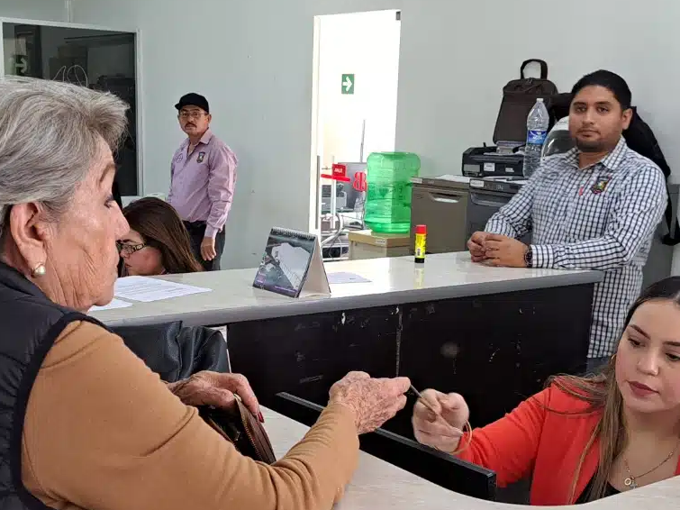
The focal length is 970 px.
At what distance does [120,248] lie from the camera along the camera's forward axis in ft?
10.6

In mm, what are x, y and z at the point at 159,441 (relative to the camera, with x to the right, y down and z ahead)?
(-196, 204, 1051)

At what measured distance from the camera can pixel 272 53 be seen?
286 inches

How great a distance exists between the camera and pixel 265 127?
7374mm

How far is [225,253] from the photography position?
7.93 m

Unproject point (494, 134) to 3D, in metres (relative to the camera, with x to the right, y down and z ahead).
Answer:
(0.81, -0.63, 5.15)

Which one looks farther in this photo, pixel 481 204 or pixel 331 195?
pixel 331 195

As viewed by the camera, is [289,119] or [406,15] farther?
[289,119]

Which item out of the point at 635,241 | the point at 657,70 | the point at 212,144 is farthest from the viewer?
the point at 212,144

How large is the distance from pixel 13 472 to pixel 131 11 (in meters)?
8.27

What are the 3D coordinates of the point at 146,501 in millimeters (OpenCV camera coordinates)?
(-213, 271, 1059)

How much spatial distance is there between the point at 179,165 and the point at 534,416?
16.3ft

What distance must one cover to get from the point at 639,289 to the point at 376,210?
2.81 meters

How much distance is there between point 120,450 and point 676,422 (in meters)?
1.37

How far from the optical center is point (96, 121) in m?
1.25

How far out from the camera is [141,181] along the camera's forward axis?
9.11m

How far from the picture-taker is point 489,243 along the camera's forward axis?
363 centimetres

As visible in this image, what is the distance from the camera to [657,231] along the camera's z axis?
4.49 m

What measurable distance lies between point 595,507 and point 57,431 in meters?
0.81

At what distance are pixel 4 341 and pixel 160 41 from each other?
7776 mm

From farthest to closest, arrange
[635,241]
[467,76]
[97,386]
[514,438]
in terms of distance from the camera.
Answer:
[467,76] → [635,241] → [514,438] → [97,386]

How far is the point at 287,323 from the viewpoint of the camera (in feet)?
9.28
